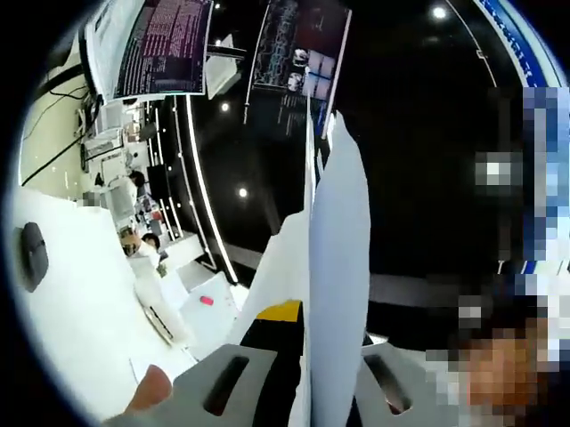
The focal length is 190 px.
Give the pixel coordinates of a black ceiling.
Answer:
(410,133)

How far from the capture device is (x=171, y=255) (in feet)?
14.863

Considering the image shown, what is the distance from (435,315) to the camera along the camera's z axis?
6.084 ft

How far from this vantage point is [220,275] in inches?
50.08

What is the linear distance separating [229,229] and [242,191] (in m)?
1.175

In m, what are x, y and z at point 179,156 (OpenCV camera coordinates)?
(-3.607, -1.736, 4.500)

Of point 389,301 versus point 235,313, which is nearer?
point 235,313

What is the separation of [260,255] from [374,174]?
272.0cm

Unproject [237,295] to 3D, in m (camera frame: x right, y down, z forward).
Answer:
(-1.581, 2.005, 4.137)

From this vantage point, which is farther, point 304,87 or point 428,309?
point 428,309

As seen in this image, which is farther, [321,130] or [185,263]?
[185,263]

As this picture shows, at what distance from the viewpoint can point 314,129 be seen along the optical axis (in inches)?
24.98

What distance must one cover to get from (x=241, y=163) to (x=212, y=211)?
5.771 ft

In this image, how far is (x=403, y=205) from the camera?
1.747 metres

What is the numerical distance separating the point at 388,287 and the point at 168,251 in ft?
18.363

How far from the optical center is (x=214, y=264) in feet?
16.992

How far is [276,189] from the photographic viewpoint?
9.437ft

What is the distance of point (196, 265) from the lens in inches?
216.54
